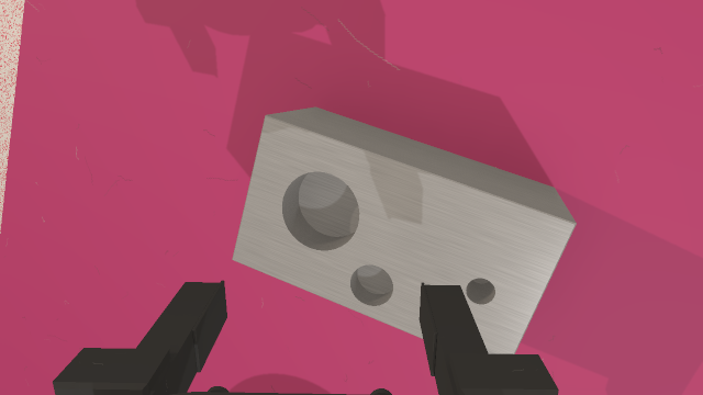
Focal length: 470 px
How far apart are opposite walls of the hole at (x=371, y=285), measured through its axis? 2 cm
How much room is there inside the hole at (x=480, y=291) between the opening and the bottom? 2 cm
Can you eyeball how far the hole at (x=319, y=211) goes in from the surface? 2 cm
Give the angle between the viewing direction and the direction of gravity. 21 degrees
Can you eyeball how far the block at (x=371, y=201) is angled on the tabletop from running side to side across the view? 17 degrees
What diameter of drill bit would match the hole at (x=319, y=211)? 3 cm
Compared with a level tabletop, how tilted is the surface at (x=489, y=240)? 0 degrees
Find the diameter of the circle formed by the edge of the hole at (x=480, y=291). 1 cm
